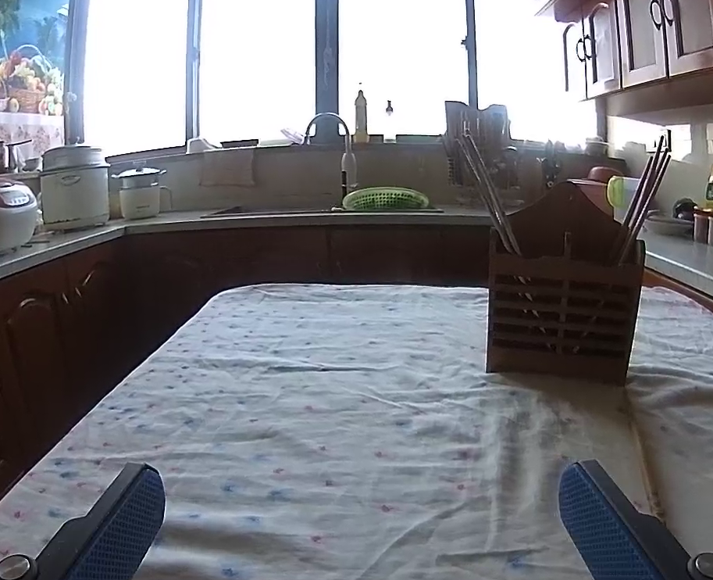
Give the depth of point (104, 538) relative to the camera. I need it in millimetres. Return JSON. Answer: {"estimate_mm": 67}
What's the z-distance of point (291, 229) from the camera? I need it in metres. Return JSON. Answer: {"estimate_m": 1.506}
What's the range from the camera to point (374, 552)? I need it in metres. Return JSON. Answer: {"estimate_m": 0.216}
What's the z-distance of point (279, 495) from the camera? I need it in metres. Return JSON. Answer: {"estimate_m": 0.261}
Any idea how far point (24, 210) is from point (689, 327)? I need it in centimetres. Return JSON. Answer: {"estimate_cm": 141.5}
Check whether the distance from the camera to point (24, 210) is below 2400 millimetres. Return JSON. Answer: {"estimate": true}
